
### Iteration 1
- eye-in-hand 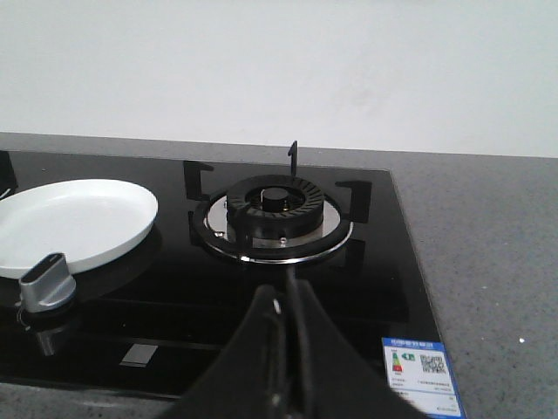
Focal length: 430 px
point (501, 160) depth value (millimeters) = 692
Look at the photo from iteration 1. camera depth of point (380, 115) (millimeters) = 701

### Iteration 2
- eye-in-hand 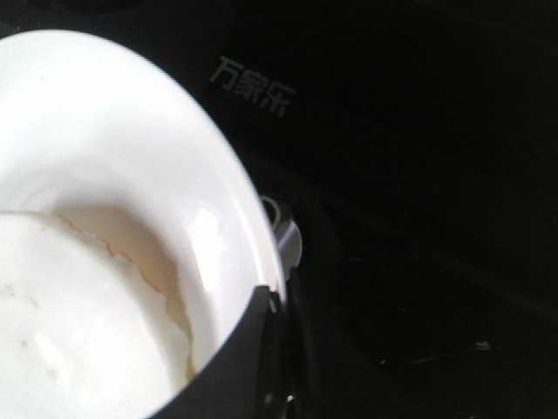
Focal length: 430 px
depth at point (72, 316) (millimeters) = 137
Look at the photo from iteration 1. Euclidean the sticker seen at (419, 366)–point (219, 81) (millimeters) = 540
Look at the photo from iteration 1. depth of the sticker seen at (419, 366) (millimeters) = 307
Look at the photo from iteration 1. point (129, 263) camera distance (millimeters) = 415
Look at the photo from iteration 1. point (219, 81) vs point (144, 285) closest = point (144, 285)
